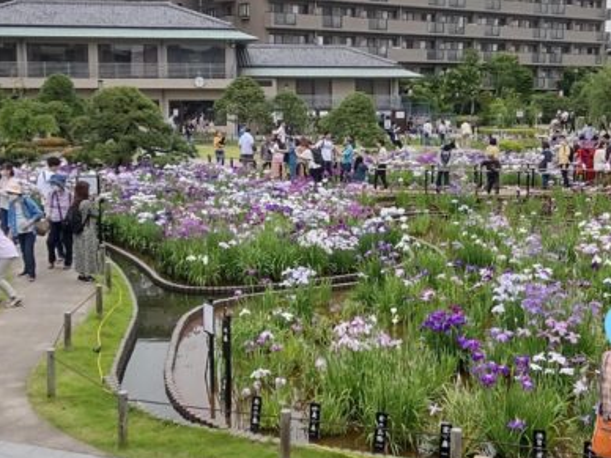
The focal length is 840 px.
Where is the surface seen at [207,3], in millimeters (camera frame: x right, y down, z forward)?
(-7362, -16663, 62275)

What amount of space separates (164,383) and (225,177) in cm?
1131

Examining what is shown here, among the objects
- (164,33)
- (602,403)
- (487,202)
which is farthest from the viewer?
(164,33)

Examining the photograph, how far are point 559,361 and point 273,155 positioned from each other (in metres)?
16.9

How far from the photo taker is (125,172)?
2039 centimetres

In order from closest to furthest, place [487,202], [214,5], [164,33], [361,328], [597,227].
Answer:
[361,328] < [597,227] < [487,202] < [164,33] < [214,5]

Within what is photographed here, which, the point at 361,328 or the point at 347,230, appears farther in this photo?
the point at 347,230

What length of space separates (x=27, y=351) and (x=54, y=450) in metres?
3.02

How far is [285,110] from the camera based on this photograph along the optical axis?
3656cm

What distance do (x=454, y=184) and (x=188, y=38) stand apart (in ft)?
87.8

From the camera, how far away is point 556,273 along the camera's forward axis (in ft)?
40.5

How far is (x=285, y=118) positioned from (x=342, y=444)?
96.5 feet

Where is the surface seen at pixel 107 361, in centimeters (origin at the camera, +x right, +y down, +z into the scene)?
(-236, 158, 986)

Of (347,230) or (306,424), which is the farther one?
(347,230)

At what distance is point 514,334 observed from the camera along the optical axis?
9.35m

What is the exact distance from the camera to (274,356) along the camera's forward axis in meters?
9.71

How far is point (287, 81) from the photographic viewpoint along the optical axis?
49.3 m

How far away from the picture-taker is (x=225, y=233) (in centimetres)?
1477

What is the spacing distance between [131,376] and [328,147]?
13.4 metres

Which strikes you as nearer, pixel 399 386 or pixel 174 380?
pixel 399 386

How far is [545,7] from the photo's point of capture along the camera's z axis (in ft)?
238

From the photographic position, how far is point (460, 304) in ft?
35.5

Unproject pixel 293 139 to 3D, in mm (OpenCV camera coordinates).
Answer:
(-422, -2944, 27693)
